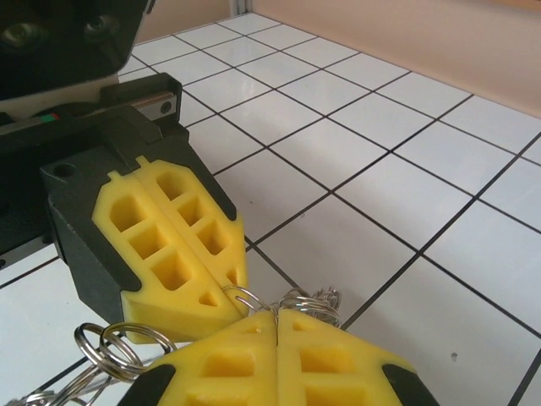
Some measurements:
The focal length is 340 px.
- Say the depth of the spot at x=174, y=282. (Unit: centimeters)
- about 11.4 cm
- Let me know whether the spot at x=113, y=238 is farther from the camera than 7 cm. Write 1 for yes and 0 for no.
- 1
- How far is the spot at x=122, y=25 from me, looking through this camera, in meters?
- about 0.096 m
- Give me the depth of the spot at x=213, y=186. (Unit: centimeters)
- about 12.6 cm
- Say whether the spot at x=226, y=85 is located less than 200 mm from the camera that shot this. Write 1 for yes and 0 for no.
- 0
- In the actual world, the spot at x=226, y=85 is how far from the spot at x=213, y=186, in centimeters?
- about 40.6 cm
